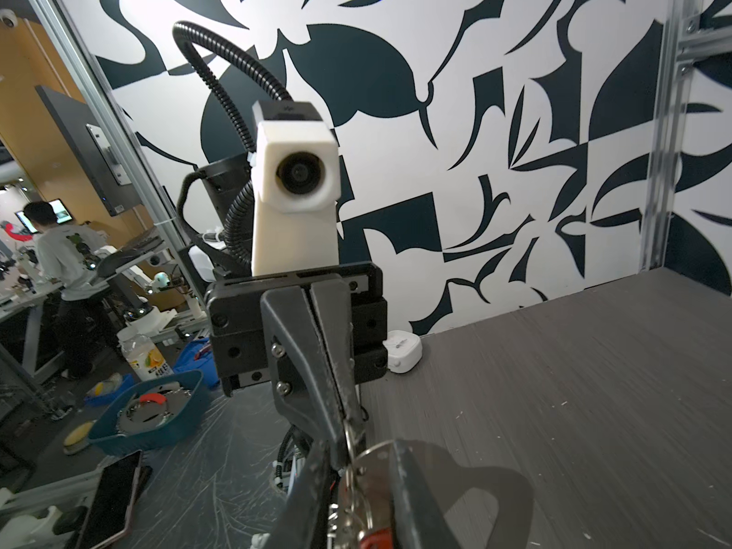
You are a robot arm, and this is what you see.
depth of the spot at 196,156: 0.606 m
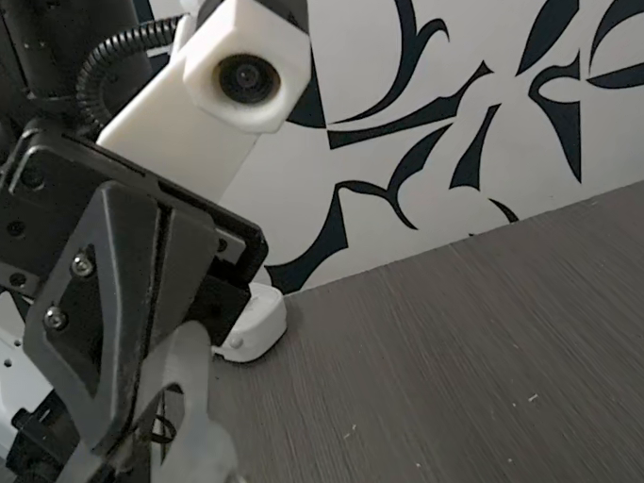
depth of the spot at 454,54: 0.760 m
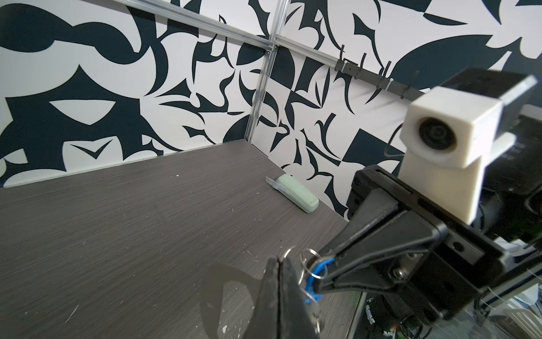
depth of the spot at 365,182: 0.162 m
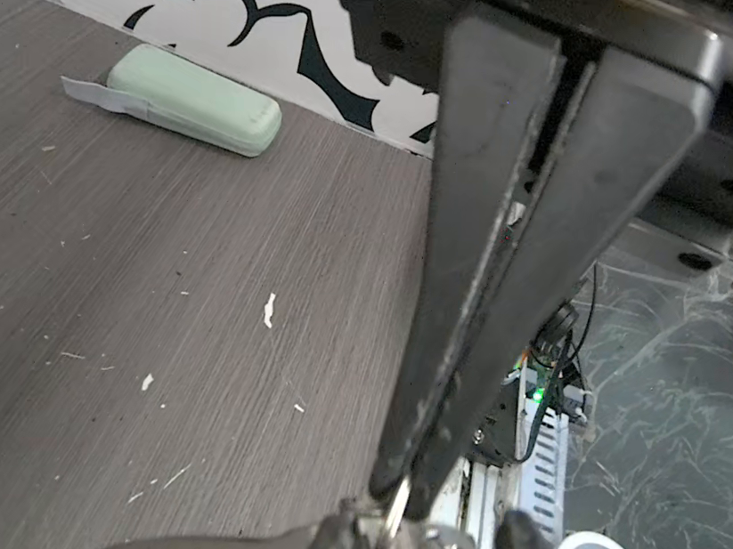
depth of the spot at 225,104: 0.631 m
